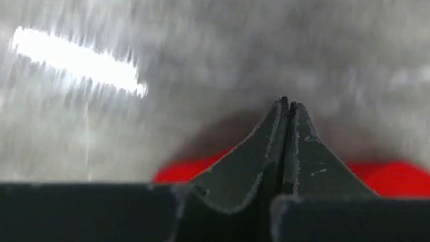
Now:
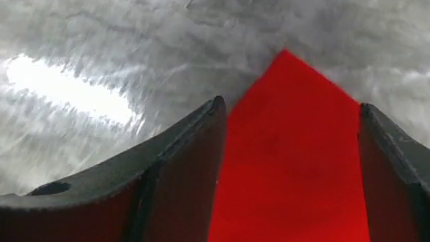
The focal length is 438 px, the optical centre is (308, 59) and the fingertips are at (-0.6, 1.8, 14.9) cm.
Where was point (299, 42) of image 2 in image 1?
[266, 45]
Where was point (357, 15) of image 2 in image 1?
[334, 10]
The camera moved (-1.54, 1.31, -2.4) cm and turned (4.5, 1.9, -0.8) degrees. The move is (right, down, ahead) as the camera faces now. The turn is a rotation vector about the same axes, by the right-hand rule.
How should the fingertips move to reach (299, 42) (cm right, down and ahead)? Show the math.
In image 1: (266, 45)
Lens distortion: small
With the camera's turn undone = (266, 45) rotated by (-4.5, -1.9, 0.8) degrees = (251, 79)
Shift in x = 251 − 299 = -48 px
Pixels from centre = 251 − 308 = -57 px
Depth = (focal length × move right − pixels from centre × move ahead) ÷ shift = (438 × (-1.54) − (-57) × (-2.4)) ÷ (-48) = (-674.52 − 136.8) ÷ (-48) = -811.32 ÷ (-48) = 16.9 cm
Right of the camera = (x − centre x) × depth ÷ focal length = (299 − 308) × 16.9 ÷ 438 = -0.3 cm
Down from the camera = (y − centre y) × depth ÷ focal length = (42 − 59) × 16.9 ÷ 438 = -0.7 cm
From the fingertips = (right, down, depth) − fingertips = (-0.3, -0.7, 16.9) − (-0.6, 1.8, 14.9) = (0.3, -2.5, 2.0) cm
Between the fingers? no
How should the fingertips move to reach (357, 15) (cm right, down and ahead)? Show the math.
In image 1: (334, 10)
Lens distortion: small
With the camera's turn undone = (334, 10) rotated by (-4.5, -1.9, 0.8) degrees = (320, 45)
Shift in x = 320 − 357 = -37 px
Pixels from centre = 320 − 308 = 12 px
Depth = (focal length × move right − pixels from centre × move ahead) ÷ shift = (438 × (-1.54) − 12 × (-2.4)) ÷ (-37) = (-674.52 − (-28.8)) ÷ (-37) = -645.72 ÷ (-37) = 17.5 cm
Right of the camera = (x − centre x) × depth ÷ focal length = (357 − 308) × 17.5 ÷ 438 = 2.0 cm
Down from the camera = (y − centre y) × depth ÷ focal length = (15 − 59) × 17.5 ÷ 438 = -1.8 cm
From the fingertips = (right, down, depth) − fingertips = (2.0, -1.8, 17.5) − (-0.6, 1.8, 14.9) = (2.6, -3.6, 2.6) cm
Between the fingers? no
